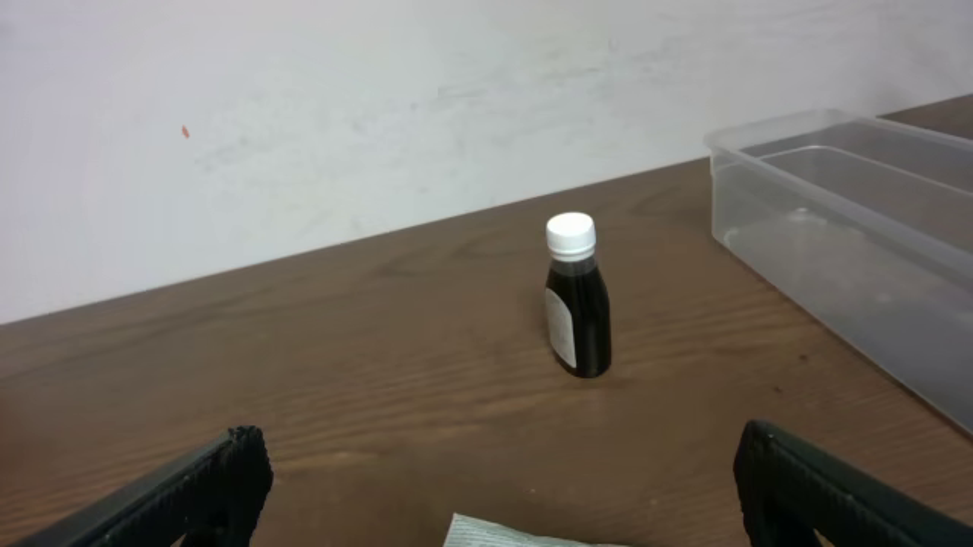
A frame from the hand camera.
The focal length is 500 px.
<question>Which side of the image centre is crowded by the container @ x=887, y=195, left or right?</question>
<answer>right</answer>
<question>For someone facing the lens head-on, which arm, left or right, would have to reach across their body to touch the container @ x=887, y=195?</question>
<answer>right</answer>
